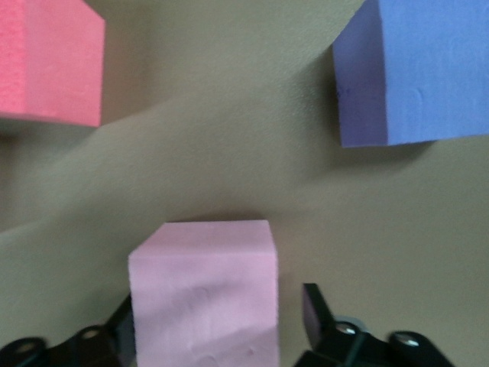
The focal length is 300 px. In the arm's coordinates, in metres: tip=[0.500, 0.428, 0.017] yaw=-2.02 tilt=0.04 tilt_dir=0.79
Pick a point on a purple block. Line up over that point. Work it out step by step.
Purple block: at (411, 57)
Spot straight below the gripper: (226, 292)
Gap right in the picture ≈ 0.076 m
Gap up in the picture ≈ 0.112 m
Picture right, in the arm's axes = (cos(yaw), sin(yaw)) = (cos(-2.02), sin(-2.02)) = (-0.434, -0.901)
Picture up, in the arm's axes = (-sin(yaw), cos(yaw)) = (0.901, -0.434)
Move = gap right × picture right + gap up × picture up = 0.076 × (-0.434, -0.901) + 0.112 × (0.901, -0.434) = (0.068, -0.117) m
Target = tip + move = (0.500, 0.428) + (0.068, -0.117) = (0.568, 0.311) m
Length of the move = √(0.068² + (-0.117)²) = 0.135 m
Lined up before moving (within 0.02 m)? 0.135 ≥ 0.02, so no
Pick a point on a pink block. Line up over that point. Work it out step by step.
Pink block: at (204, 277)
Spot straight below the gripper: (226, 292)
Gap right in the picture ≈ -0.004 m
Gap up in the picture ≈ 0.027 m
Picture right, in the arm's axes = (cos(yaw), sin(yaw)) = (cos(-2.02), sin(-2.02)) = (-0.434, -0.901)
Picture up, in the arm's axes = (-sin(yaw), cos(yaw)) = (0.901, -0.434)
Move = gap right × picture right + gap up × picture up = -0.004 × (-0.434, -0.901) + 0.027 × (0.901, -0.434) = (0.026, -0.008) m
Target = tip + move = (0.500, 0.428) + (0.026, -0.008) = (0.526, 0.420) m
Length of the move = √(0.026² + (-0.008)²) = 0.027 m
Lined up before moving (within 0.02 m)? 0.027 ≥ 0.02, so no
